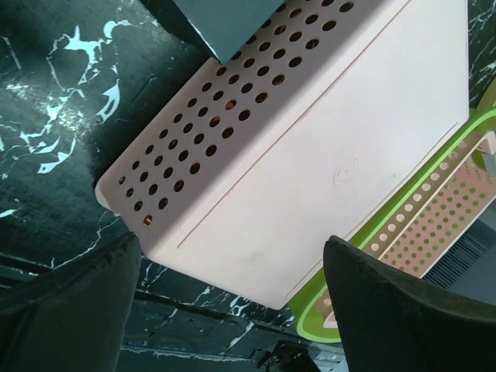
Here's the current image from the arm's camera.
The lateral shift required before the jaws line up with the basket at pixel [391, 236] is 0.185m right.
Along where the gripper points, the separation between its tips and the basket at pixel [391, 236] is 0.141m.
